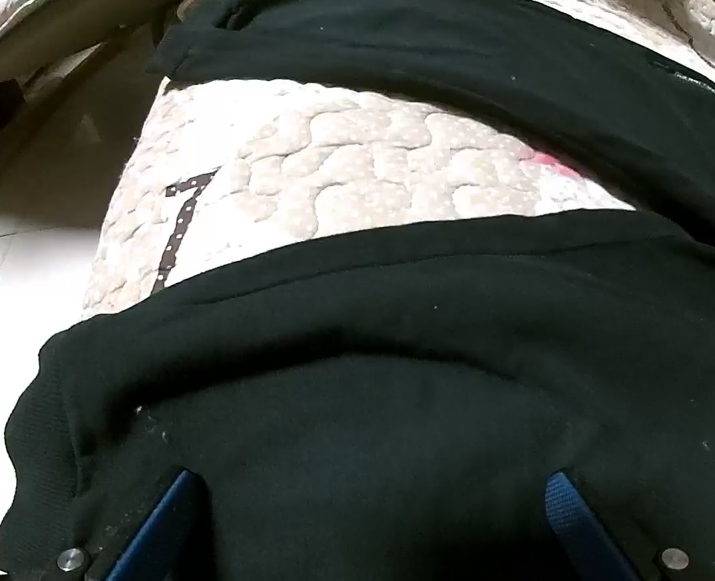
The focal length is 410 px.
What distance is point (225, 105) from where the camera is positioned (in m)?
0.177

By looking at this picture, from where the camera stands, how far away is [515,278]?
11.5 centimetres

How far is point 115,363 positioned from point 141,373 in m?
0.011

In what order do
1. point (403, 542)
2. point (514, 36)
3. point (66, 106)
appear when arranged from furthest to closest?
point (66, 106) > point (514, 36) > point (403, 542)

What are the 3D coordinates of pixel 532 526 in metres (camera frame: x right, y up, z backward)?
(0.047, -0.062, -0.089)

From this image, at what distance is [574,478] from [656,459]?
1.67 inches

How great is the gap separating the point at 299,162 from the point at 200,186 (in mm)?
41

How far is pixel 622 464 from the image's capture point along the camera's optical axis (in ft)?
0.319

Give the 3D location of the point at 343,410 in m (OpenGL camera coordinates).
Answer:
(-0.004, -0.030, -0.100)

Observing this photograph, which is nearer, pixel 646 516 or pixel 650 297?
pixel 646 516

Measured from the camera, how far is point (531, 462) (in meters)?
0.097

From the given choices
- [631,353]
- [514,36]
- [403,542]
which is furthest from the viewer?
[514,36]

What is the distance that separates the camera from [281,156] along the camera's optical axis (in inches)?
6.05

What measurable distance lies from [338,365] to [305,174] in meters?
0.077

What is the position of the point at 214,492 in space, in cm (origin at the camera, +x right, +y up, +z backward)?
(-3.8, -5.2, -9.3)

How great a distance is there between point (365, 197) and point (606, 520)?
0.401 ft

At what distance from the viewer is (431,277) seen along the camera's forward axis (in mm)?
113

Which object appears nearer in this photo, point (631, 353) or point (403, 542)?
point (403, 542)

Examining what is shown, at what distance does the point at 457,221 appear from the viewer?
0.423 feet

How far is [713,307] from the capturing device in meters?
0.128

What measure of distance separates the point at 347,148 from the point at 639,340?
0.415 ft

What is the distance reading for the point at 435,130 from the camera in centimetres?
16.1

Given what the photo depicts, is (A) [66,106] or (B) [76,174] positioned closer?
(B) [76,174]
